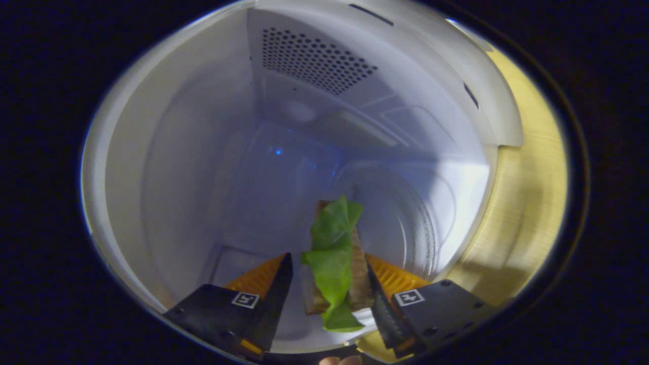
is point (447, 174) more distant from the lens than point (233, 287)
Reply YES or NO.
YES

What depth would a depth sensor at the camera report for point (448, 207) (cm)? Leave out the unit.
11

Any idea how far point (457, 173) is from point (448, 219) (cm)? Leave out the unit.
5

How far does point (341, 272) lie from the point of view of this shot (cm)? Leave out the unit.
10

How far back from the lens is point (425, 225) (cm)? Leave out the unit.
13

